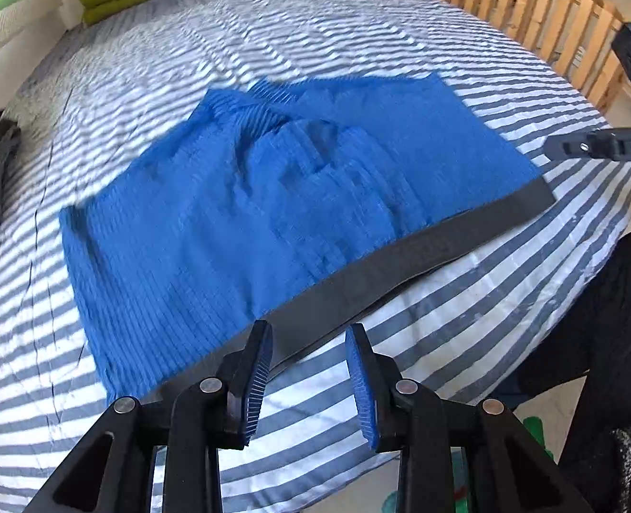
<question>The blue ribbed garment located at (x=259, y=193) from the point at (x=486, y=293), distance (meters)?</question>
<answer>0.179 metres</answer>
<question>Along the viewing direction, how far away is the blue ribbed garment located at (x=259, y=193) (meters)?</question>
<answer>0.211 metres</answer>
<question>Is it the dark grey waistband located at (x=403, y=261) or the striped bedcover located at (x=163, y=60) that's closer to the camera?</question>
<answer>the dark grey waistband</answer>
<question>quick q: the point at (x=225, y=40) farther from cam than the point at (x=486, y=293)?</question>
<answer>yes</answer>
